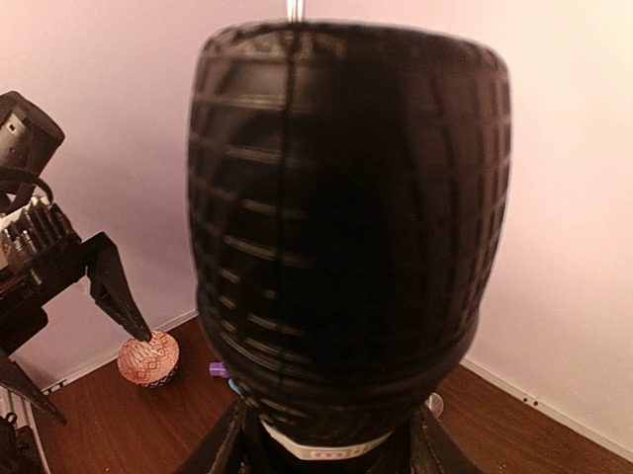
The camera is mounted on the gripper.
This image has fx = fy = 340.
Which is nearer in depth, the point at (461, 388) or the point at (538, 196)?
The point at (538, 196).
Which is nearer in depth, the point at (525, 163) or the point at (349, 187)?
The point at (349, 187).
Which is nearer in depth, the point at (253, 101) or the point at (138, 162)?
The point at (253, 101).
How far from the camera would you say the point at (499, 420) is?
Roughly 476 mm.
How far is the point at (253, 101) from the point at (349, 187)?
Roughly 15 mm.
